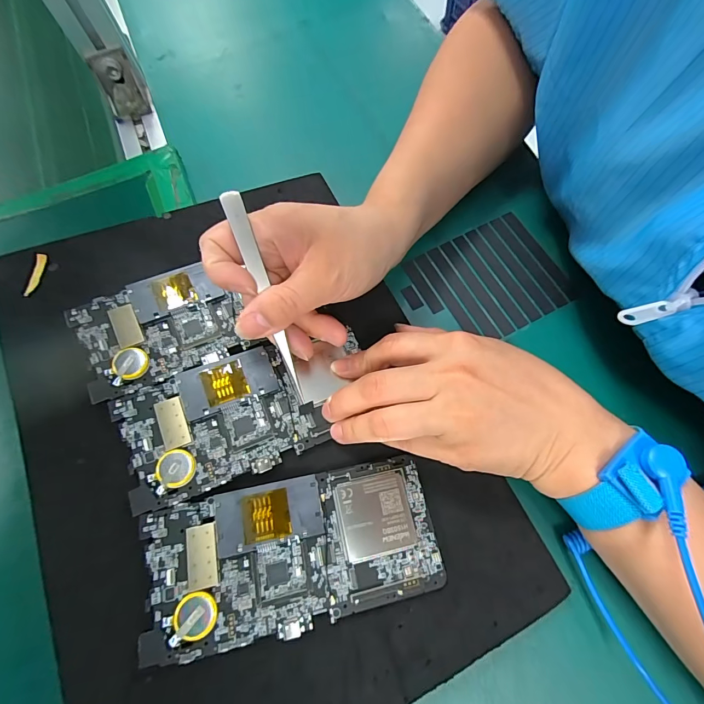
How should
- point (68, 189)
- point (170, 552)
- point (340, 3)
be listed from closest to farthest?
1. point (170, 552)
2. point (68, 189)
3. point (340, 3)

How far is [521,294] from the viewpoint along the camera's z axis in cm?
29.3

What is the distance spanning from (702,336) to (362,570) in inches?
8.30

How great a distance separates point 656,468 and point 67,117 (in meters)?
0.555

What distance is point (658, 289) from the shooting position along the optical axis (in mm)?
188

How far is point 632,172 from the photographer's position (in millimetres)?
193

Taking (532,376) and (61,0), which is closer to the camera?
(532,376)

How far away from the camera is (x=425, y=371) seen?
199 mm

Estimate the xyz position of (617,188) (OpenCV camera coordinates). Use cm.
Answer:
(14.3, -8.8, 20.4)

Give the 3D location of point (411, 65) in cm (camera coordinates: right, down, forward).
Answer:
(7.6, -36.3, 47.7)

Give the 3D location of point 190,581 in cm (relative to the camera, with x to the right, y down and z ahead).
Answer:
(-8.2, 11.7, 19.2)

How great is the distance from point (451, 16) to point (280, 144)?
128.4cm

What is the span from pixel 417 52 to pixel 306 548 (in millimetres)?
553

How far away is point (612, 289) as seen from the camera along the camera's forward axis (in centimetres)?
22.0

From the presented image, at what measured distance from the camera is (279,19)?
0.403m

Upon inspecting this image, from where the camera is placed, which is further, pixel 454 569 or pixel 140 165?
pixel 140 165

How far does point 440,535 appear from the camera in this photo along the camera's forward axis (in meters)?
0.220

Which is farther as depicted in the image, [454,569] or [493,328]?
[493,328]

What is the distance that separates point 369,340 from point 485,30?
9.21 inches

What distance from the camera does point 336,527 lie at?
0.702ft

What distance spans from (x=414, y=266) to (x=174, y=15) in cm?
40.9

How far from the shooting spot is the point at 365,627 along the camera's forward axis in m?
0.200

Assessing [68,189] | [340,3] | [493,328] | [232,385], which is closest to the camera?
[232,385]
